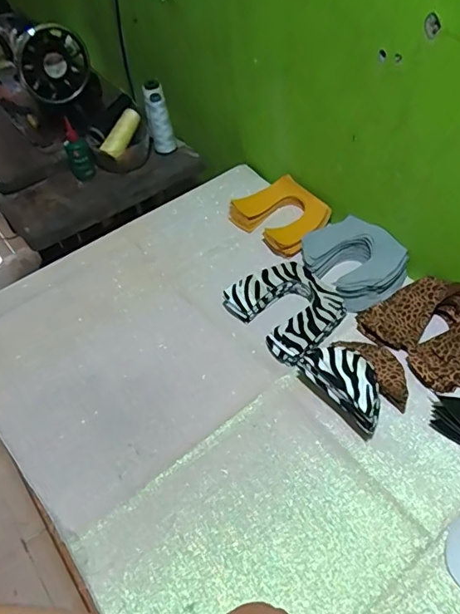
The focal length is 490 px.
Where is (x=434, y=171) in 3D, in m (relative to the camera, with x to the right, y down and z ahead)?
(0.258, -0.170, 0.620)

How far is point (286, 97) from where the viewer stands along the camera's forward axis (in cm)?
78.0

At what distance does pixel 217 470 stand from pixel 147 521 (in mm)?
98

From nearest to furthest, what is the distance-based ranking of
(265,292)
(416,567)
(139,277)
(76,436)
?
(416,567)
(76,436)
(265,292)
(139,277)

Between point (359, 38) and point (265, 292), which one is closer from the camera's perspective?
point (359, 38)

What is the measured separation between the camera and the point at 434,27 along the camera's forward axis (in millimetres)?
522

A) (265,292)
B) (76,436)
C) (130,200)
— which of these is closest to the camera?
(76,436)

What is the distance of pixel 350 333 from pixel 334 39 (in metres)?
0.390

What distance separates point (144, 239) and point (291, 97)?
33.1 cm

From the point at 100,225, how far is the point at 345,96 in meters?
0.498

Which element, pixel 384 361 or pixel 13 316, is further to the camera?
pixel 13 316

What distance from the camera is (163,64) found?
3.280ft

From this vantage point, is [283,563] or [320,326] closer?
[283,563]

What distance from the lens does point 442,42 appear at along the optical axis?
1.718 ft

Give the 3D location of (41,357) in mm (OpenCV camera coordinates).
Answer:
(-277, 75, 725)

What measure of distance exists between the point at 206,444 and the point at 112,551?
0.517 ft

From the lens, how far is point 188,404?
2.141 feet

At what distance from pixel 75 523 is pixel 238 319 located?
1.128ft

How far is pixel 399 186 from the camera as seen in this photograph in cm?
68.4

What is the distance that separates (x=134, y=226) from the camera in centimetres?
88.5

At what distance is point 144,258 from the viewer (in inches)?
32.83

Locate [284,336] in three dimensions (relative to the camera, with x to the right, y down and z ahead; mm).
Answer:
(74, 41, 661)

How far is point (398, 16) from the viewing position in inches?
21.77
